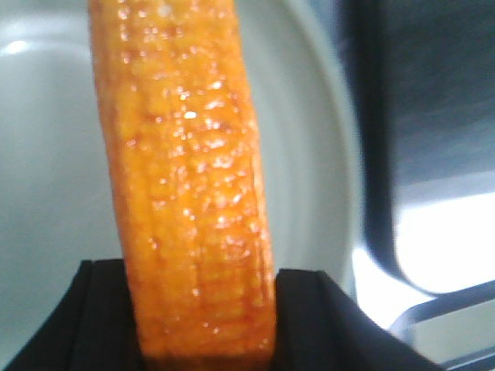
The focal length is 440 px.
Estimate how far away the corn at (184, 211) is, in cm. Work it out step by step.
Physical size ≈ 2.9 cm
Opposite edges: (117, 221), (264, 200)
Size in the image = √((264 − 117)² + (221 − 200)²) = 148 px
Depth = focal length × physical size / size in the image = 440 × 2.9 / 148 = 8.6 cm
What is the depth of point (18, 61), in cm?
14.6
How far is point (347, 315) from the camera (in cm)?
8.7
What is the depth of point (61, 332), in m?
0.085
